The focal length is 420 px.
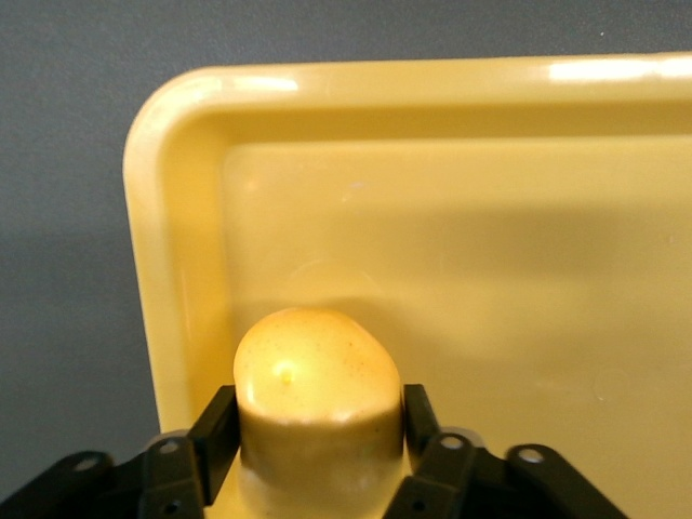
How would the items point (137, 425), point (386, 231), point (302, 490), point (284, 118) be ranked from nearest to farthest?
point (302, 490) → point (284, 118) → point (386, 231) → point (137, 425)

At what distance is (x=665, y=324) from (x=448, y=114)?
131mm

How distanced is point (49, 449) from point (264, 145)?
0.617ft

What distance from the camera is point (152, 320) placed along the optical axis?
161 millimetres

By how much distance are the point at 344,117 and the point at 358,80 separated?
0.052 ft

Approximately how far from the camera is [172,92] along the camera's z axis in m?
0.14

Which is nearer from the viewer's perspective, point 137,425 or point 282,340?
point 282,340

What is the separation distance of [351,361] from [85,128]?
0.14 metres

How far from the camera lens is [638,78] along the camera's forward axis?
13.9 centimetres

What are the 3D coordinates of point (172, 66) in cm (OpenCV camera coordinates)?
(-7.0, -7.8, 16.4)

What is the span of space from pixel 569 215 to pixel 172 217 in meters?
0.15

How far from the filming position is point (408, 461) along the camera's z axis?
0.534ft

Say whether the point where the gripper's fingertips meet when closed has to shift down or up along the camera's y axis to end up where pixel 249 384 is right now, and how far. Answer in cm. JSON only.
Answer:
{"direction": "up", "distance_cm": 2.3}

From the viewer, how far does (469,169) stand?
0.17 metres

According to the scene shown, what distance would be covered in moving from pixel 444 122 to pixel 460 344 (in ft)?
0.30

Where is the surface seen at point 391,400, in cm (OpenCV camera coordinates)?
(1.4, 4.6, 14.0)

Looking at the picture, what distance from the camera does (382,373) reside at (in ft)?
0.47

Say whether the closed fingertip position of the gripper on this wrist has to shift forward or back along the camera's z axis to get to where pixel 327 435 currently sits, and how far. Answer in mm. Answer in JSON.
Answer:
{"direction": "back", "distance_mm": 35}

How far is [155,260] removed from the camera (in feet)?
0.51

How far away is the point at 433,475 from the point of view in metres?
0.10

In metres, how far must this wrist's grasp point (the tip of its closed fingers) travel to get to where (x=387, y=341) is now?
0.04

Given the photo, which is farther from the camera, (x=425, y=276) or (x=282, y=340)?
(x=425, y=276)

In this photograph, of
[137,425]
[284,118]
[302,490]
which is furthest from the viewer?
[137,425]

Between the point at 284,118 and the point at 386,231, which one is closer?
the point at 284,118

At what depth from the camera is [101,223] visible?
180 millimetres

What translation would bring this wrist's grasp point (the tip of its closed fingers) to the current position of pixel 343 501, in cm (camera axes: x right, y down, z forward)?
(0.8, 1.3, -3.1)

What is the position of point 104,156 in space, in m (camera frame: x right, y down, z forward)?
(-0.102, -0.045, 0.173)
